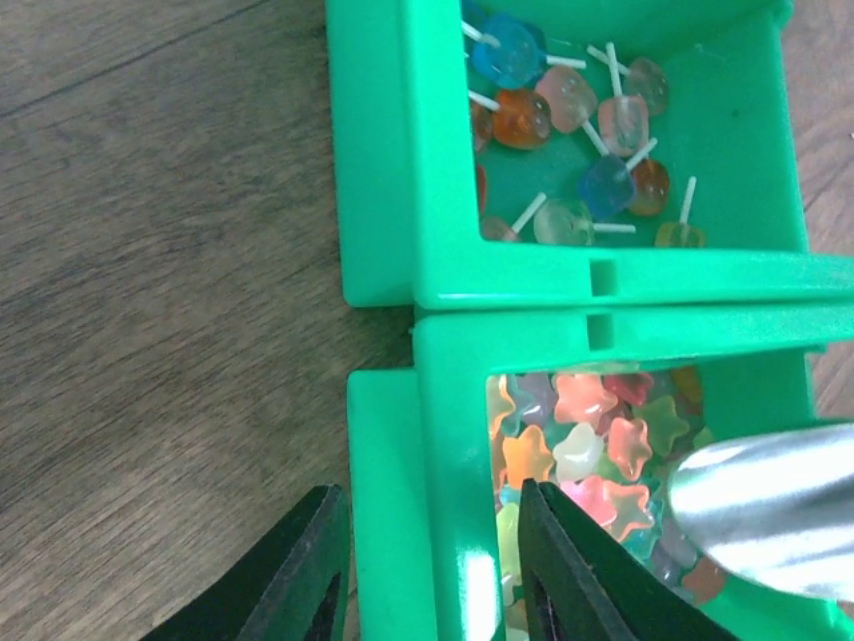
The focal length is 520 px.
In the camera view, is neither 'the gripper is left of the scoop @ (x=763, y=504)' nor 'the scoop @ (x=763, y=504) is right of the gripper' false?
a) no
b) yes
b
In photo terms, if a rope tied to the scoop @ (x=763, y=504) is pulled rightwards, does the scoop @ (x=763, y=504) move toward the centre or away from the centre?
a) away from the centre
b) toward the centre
a
